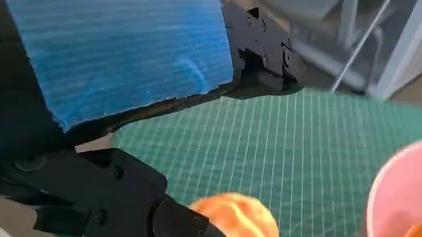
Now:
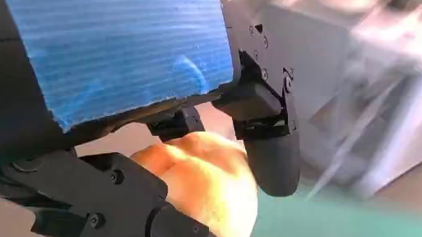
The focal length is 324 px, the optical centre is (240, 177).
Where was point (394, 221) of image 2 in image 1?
[413, 109]
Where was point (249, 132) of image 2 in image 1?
moved
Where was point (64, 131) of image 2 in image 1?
on the gripper
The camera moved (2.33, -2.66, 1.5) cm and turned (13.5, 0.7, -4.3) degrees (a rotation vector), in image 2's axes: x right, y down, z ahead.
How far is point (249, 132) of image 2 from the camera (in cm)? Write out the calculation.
Match in image 1: it moved, so can't triangulate
Estimated depth ≈ 14.4 cm
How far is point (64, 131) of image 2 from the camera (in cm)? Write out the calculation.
Match in image 1: it moves with the camera, so can't triangulate
Estimated depth ≈ 5.6 cm
